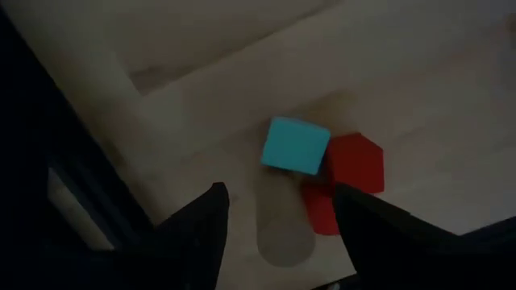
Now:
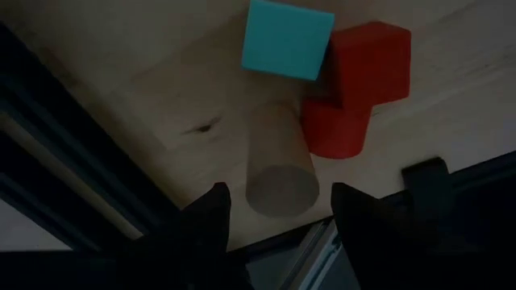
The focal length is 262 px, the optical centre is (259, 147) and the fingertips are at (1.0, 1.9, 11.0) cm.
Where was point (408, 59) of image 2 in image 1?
[382, 166]
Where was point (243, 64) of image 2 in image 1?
[262, 161]
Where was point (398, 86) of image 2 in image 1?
[377, 183]
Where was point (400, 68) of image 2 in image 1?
[377, 172]
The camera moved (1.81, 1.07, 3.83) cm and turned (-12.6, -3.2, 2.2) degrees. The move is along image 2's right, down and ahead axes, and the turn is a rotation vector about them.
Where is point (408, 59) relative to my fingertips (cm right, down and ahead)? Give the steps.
Match in image 1: (382, 166)
Lens distortion: small
Without the rotation = (382, 166) rotated by (12.6, 3.2, -2.2) degrees = (401, 103)
Shift in y = 103 - 59 = 44 px
Pixels from centre = 103 - 147 = -44 px
Depth = (focal length * move down - pixels from centre * move ahead) / shift = (262 * 1.07 - (-44) * 3.83) / 44 = (280.34 - (-168.52)) / 44 = 448.86 / 44 = 10.2 cm
Right of the camera = (x - centre x) * depth / focal length = (408 - 259) * 10.2 / 262 = 5.8 cm
Down from the camera = (y - centre y) * depth / focal length = (59 - 147) * 10.2 / 262 = -3.4 cm
From the fingertips = (right, down, depth) - fingertips = (5.8, -3.4, 10.2) - (1.0, 1.9, 11.0) = (4.8, -5.3, -0.8) cm
Would the fingertips close on that exact spot? no
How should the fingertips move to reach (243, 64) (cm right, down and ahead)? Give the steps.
Match in image 1: (262, 161)
Lens distortion: small
Without the rotation = (262, 161) rotated by (12.6, 3.2, -2.2) degrees = (276, 103)
Shift in y = 103 - 64 = 39 px
Pixels from centre = 103 - 147 = -44 px
Depth = (focal length * move down - pixels from centre * move ahead) / shift = (262 * 1.07 - (-44) * 3.83) / 39 = (280.34 - (-168.52)) / 39 = 448.86 / 39 = 11.5 cm
Right of the camera = (x - centre x) * depth / focal length = (243 - 259) * 11.5 / 262 = -0.7 cm
Down from the camera = (y - centre y) * depth / focal length = (64 - 147) * 11.5 / 262 = -3.6 cm
From the fingertips = (right, down, depth) - fingertips = (-0.7, -3.6, 11.5) - (1.0, 1.9, 11.0) = (-1.7, -5.5, 0.5) cm
Would the fingertips close on that exact spot? no
